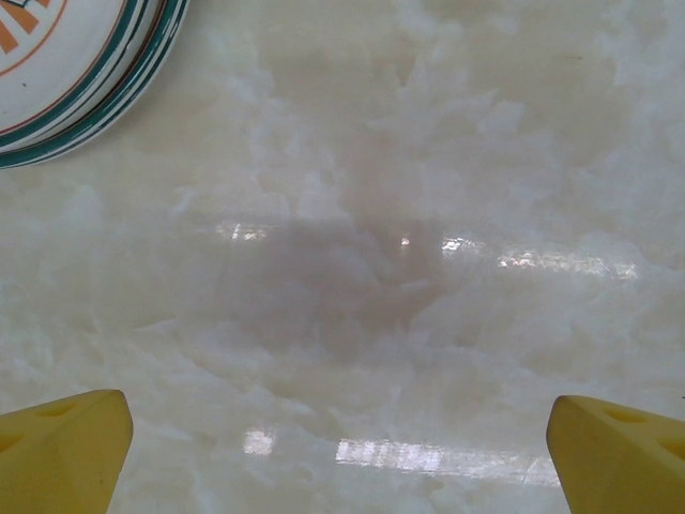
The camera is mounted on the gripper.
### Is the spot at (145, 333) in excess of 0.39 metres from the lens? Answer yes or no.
No.

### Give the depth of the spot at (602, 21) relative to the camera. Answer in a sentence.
Seen from the camera, the spot at (602, 21) lies at a depth of 0.180 metres.

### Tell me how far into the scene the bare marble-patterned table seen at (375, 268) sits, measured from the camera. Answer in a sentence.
The distance from the camera to the bare marble-patterned table seen at (375, 268) is 0.202 metres.

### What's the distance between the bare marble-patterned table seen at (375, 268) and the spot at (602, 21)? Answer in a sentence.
Taking depth into account, the bare marble-patterned table seen at (375, 268) and the spot at (602, 21) are 0.145 metres apart.

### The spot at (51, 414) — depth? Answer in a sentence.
The spot at (51, 414) lies at roughly 0.078 metres from the camera.

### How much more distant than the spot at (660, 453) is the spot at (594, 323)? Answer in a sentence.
With the spot at (660, 453) set to zero depth, the spot at (594, 323) sits at 0.136 metres.

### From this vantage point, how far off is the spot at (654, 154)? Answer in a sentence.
From where the picture was taken, the spot at (654, 154) is about 0.188 metres away.

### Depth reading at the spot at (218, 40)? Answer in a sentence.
In camera coordinates, the spot at (218, 40) has a depth of 0.189 metres.

